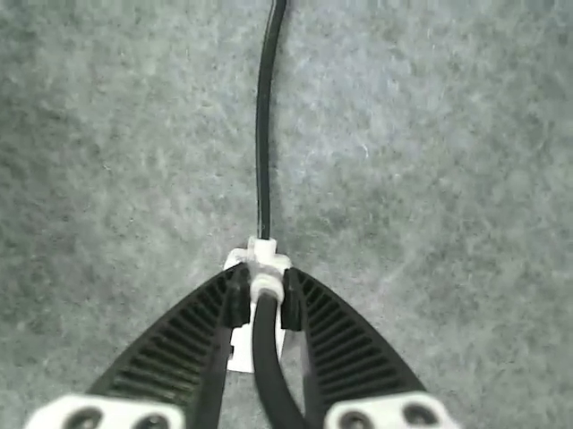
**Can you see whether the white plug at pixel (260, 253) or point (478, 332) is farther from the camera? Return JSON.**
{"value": "point (478, 332)"}

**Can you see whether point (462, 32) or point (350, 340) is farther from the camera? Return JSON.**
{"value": "point (462, 32)"}

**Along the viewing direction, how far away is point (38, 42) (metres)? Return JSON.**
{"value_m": 0.163}

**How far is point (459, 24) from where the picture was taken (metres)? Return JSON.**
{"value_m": 0.168}

